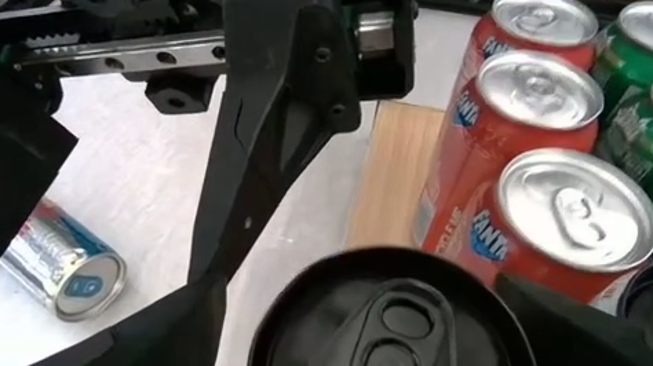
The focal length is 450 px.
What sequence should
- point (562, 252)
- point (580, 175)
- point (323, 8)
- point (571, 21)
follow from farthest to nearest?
point (571, 21) > point (580, 175) > point (562, 252) > point (323, 8)

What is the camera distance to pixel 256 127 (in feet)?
0.370

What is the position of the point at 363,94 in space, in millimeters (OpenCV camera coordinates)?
(11, -27, 140)

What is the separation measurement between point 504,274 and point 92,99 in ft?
1.473

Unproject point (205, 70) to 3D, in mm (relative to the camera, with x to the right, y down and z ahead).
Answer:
(-42, -38, 155)

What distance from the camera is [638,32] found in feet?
0.795

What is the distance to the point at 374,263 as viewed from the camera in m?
0.099

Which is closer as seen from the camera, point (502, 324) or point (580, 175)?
point (502, 324)

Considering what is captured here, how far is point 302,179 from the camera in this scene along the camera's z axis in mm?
387

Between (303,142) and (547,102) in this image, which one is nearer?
(303,142)

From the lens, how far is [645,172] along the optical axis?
19.9 centimetres

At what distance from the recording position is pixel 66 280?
26.1 cm

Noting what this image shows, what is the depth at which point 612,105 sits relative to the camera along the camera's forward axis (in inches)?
9.80

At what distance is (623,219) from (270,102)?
13.0cm

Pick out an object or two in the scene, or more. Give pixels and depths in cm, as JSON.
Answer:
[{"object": "red cans", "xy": [529, 113], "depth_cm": 19.5}]

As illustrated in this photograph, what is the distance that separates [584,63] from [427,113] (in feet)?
0.485

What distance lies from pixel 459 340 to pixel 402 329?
1.1 cm

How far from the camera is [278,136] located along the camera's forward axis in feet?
0.387
